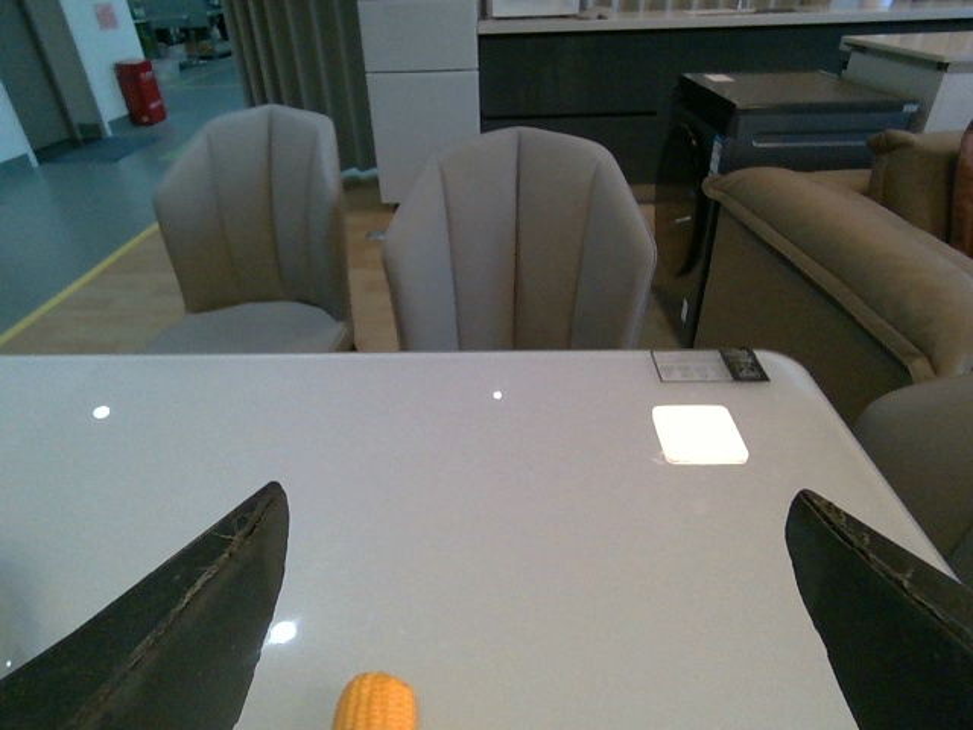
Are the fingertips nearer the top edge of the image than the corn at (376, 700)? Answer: Yes.
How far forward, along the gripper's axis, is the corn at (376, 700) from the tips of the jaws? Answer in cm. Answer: Around 12.6 cm forward.
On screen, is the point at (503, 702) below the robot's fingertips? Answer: Yes.
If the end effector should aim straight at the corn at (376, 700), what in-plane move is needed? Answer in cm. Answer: Slide 7.1 cm to the left and 26.3 cm down.
